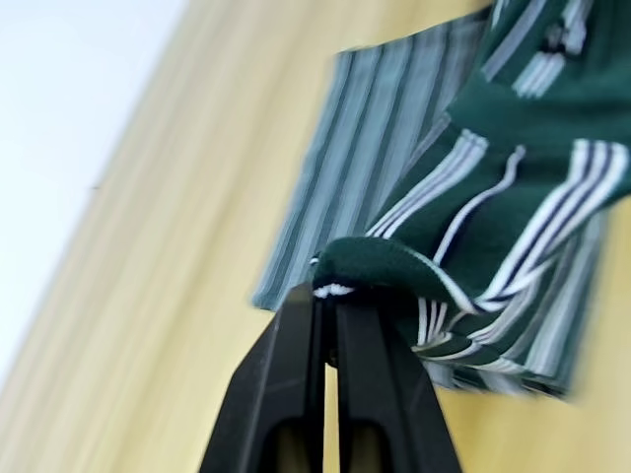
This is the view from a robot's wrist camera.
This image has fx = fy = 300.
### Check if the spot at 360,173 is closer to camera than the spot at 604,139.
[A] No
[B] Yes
[A] No

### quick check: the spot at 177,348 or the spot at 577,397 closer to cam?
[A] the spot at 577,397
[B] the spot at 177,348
[A] the spot at 577,397

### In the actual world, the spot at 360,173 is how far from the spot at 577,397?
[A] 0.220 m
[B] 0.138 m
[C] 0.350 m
[A] 0.220 m

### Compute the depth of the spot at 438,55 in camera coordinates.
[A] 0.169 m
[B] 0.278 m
[B] 0.278 m

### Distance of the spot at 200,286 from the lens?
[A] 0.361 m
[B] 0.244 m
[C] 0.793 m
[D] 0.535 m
[A] 0.361 m

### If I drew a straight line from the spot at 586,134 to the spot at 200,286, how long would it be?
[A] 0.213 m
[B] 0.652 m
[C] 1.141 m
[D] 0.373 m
[D] 0.373 m

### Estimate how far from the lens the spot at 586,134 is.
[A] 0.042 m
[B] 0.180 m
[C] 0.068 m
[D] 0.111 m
[B] 0.180 m

